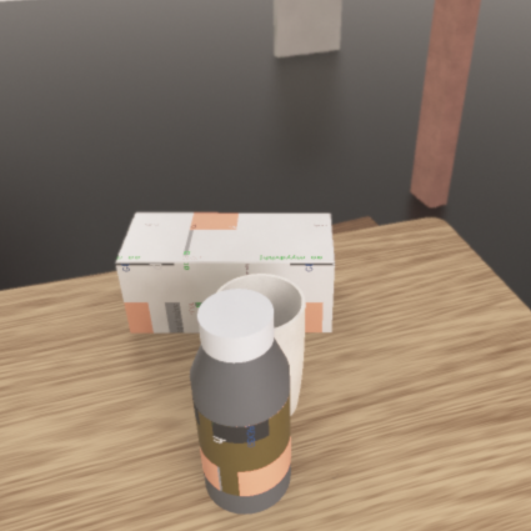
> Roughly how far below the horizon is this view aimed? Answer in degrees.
36
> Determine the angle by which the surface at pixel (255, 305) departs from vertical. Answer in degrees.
90
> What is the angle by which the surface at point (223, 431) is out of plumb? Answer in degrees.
0
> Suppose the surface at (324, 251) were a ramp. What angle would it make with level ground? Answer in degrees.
0
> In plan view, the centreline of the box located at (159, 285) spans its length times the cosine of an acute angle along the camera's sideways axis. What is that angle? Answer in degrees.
2
